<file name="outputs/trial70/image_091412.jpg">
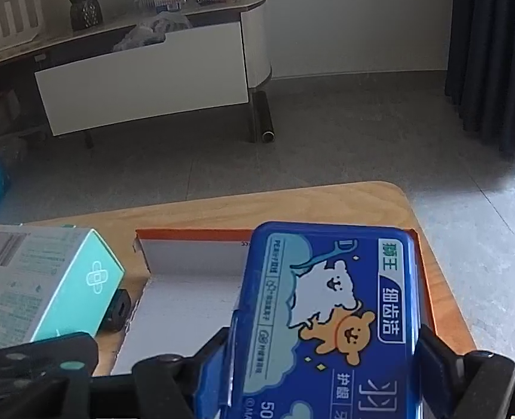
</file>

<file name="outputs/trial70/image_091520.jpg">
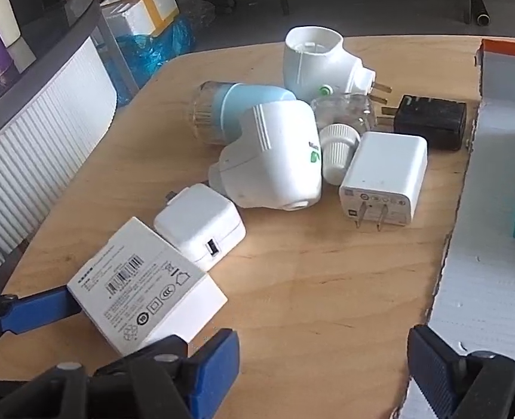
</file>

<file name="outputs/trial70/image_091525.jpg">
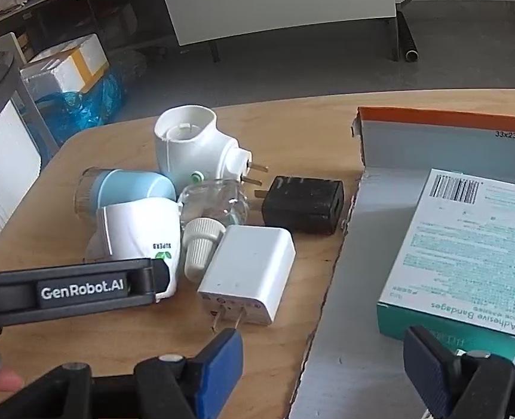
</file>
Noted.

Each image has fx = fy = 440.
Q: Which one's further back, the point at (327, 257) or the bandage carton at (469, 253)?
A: The point at (327, 257) lies farther out.
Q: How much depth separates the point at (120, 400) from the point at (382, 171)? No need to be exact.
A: Roughly 21 cm farther from the camera.
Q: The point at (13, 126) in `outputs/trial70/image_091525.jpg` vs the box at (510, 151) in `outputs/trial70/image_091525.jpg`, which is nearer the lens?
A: Closer: the box at (510, 151) in `outputs/trial70/image_091525.jpg`
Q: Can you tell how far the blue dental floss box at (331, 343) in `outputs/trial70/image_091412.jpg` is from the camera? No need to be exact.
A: Around 11 cm.
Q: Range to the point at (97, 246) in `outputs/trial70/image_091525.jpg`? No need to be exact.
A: It's roughly 25 cm from the lens.
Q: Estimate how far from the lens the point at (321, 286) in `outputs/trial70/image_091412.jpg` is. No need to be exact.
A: It's roughly 12 cm from the lens.
